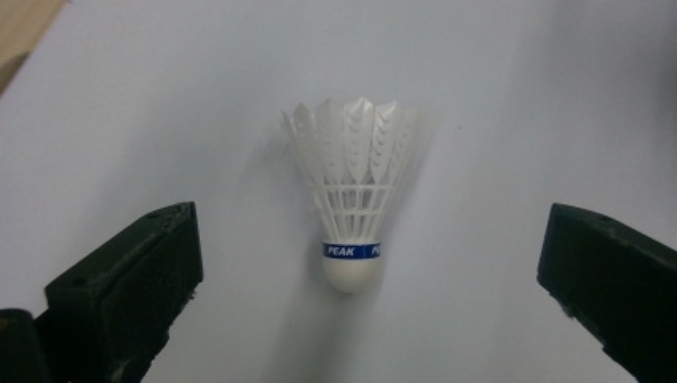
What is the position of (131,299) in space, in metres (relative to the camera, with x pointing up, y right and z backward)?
(-0.019, -0.037, -0.061)

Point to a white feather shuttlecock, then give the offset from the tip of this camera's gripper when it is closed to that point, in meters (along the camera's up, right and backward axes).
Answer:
(352,198), offset (0.004, -0.004, -0.035)

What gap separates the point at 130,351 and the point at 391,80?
18.3cm

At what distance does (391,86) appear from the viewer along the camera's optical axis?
20.1 centimetres

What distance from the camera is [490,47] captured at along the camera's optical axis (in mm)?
209

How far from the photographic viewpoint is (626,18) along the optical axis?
0.215 meters

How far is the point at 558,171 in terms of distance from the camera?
0.621 ft

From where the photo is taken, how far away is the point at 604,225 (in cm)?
7.3

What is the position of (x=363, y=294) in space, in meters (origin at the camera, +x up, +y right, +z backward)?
(-0.050, 0.012, -0.169)

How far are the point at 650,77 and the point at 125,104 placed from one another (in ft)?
1.003

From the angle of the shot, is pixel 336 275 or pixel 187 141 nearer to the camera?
pixel 336 275

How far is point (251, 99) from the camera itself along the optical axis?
0.196 meters

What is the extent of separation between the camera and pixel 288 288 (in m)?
0.169

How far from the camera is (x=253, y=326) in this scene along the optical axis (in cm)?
16.4

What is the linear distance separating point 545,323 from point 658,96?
0.151 metres

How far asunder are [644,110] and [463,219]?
129 millimetres

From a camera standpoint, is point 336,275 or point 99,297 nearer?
point 99,297
